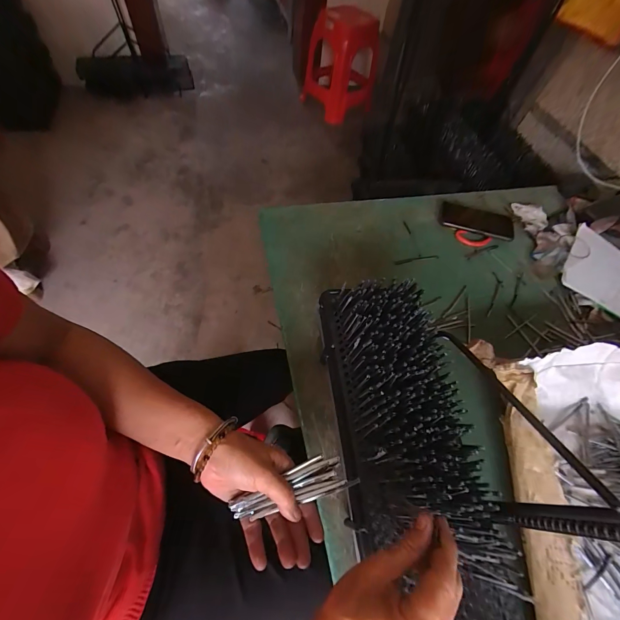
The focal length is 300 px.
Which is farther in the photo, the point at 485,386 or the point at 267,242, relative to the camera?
the point at 267,242

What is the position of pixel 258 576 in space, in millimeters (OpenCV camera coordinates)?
(-63, 323, 360)

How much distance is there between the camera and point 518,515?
292 millimetres

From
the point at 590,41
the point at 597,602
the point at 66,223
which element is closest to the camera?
the point at 597,602

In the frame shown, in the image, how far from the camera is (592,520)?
0.748 feet

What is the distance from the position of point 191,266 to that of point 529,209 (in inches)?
49.33

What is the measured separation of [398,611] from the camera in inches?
7.84

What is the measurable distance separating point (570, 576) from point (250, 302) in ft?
3.592

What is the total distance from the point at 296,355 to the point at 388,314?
17.6 cm

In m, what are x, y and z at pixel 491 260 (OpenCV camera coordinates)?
(0.399, -0.108, 0.655)

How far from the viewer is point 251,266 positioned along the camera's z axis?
4.184ft

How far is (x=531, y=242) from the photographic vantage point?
2.240ft

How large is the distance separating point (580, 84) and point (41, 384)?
161.0cm

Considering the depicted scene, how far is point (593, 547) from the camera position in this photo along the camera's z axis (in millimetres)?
392

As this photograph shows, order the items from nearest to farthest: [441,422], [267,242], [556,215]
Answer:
1. [441,422]
2. [267,242]
3. [556,215]

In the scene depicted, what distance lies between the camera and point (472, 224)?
0.679m

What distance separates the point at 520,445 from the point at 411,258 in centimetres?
37.5

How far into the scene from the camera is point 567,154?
1.034 metres

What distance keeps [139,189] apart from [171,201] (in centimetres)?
21.3

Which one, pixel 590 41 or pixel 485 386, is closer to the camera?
pixel 485 386

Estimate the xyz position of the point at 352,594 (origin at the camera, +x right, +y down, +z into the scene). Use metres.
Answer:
(0.031, 0.211, 0.221)

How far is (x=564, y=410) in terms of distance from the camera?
48.8cm

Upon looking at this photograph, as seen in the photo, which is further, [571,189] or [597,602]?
[571,189]
